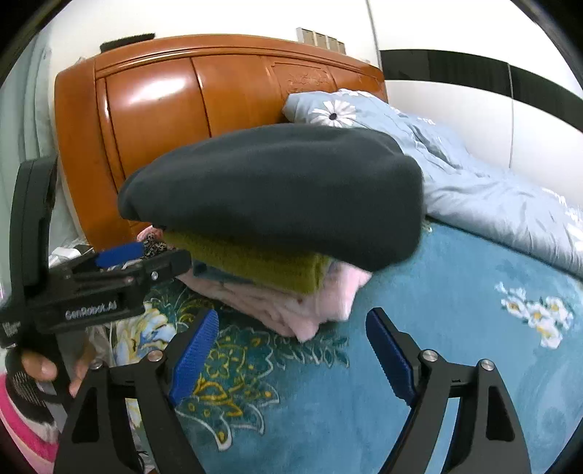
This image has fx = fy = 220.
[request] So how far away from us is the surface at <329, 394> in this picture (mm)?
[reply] It's 197 mm away.
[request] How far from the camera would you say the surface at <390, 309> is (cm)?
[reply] About 28.6 cm.
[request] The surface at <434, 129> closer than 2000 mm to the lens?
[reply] yes
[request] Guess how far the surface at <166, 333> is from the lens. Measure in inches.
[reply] Roughly 10.7 in.
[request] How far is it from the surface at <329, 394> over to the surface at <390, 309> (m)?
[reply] They're about 0.150 m apart.
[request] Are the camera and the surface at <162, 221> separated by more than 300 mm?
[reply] no
